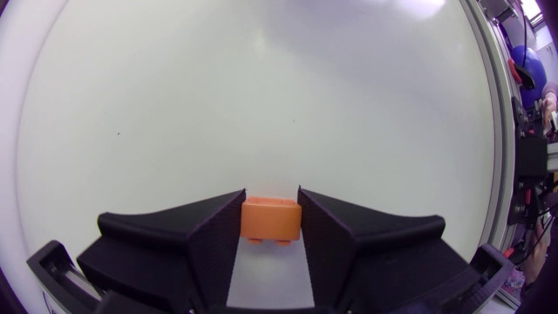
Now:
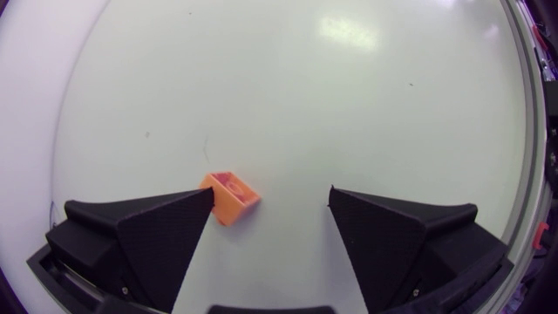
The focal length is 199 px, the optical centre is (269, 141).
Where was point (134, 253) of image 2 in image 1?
on the gripper
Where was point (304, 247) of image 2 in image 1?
out of view
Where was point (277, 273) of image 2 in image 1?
out of view
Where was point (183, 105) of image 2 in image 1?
hidden
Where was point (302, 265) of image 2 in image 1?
out of view
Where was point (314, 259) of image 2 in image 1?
out of view
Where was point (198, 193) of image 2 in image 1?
on the gripper
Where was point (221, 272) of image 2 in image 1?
out of view
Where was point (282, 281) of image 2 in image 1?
out of view
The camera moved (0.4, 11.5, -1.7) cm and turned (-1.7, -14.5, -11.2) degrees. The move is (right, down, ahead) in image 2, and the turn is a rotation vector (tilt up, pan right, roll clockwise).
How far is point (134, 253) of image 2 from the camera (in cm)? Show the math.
In image 1: it moves with the camera, so can't triangulate
Depth by eye ≈ 4.3 cm
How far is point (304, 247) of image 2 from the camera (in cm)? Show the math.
In image 1: out of view, so can't triangulate
Depth by eye ≈ 12.8 cm
